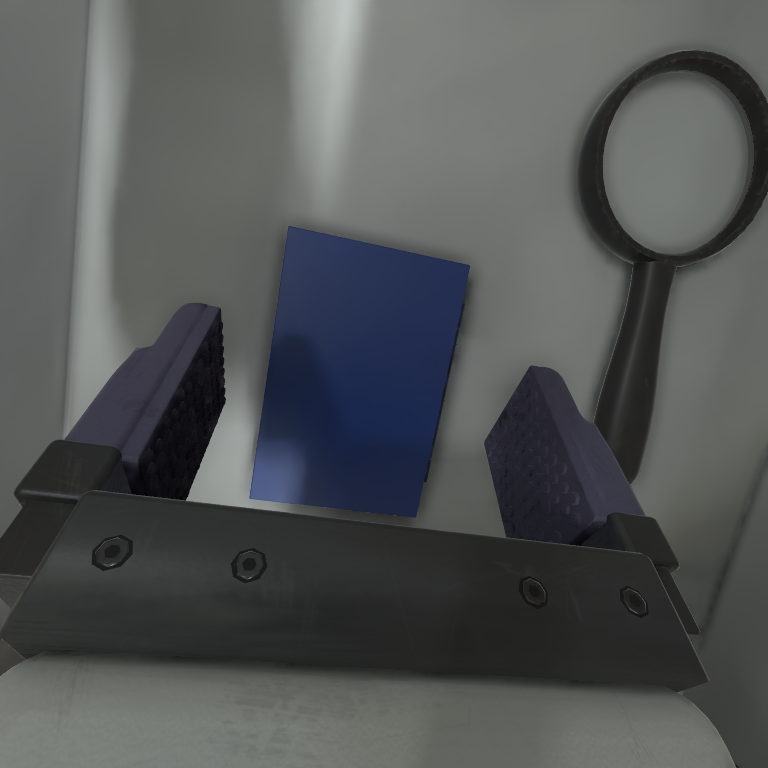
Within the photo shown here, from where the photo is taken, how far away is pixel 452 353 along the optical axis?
177 mm

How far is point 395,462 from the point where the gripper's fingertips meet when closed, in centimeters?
5.7

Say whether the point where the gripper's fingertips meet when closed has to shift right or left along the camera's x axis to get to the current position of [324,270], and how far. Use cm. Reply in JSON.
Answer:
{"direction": "left", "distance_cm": 1.9}

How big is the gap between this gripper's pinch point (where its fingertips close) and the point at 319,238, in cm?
6.3

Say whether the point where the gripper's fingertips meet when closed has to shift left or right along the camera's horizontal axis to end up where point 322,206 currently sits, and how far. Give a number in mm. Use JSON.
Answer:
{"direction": "left", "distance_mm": 21}

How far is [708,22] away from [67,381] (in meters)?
0.308

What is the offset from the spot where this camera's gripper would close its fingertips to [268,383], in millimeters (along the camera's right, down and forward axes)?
(-42, 0, 32)

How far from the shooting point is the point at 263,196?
0.166 meters

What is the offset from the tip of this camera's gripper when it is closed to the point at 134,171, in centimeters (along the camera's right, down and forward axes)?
(-9.2, -8.2, 2.8)

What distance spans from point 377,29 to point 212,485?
0.655ft

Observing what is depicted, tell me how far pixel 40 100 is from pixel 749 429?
1.090 ft

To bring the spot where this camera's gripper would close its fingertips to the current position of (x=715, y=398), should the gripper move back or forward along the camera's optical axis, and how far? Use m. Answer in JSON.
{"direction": "forward", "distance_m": 0.079}

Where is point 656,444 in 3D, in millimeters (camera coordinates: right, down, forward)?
(139, 31, 211)

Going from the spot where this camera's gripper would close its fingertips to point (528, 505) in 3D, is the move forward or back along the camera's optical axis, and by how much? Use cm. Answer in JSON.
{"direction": "back", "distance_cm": 1.9}

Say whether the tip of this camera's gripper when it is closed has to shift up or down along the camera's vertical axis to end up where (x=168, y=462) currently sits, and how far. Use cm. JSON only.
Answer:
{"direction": "down", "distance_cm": 1.7}

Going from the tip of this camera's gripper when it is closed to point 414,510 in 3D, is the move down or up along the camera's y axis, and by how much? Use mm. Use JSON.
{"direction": "down", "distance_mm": 55}

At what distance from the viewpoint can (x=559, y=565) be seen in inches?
2.71

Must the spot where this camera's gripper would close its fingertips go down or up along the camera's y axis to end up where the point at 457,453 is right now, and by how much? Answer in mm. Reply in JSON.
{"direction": "down", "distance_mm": 33}

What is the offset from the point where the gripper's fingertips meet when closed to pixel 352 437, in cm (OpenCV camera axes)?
(-0.9, 2.2, 4.0)

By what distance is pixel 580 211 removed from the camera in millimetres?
184
